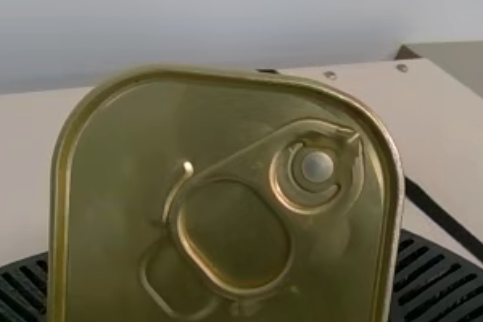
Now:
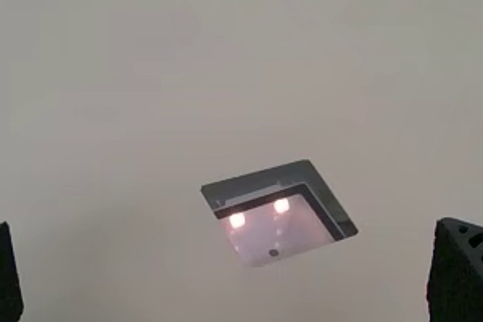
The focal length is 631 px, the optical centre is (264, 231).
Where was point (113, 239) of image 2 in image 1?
out of view
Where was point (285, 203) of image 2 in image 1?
out of view
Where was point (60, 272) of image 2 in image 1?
out of view
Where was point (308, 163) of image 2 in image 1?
out of view
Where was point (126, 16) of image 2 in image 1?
out of view
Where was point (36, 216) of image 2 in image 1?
out of view
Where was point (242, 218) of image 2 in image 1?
out of view
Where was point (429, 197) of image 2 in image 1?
out of view
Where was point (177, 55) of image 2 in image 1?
out of view
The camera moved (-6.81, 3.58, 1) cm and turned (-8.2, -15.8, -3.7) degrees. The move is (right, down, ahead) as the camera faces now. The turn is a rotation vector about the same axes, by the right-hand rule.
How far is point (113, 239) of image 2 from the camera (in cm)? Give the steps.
Match in image 1: out of view, so can't triangulate
Depth: about 27.4 cm
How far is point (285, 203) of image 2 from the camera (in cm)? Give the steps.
Match in image 1: out of view, so can't triangulate
Depth: about 30.6 cm
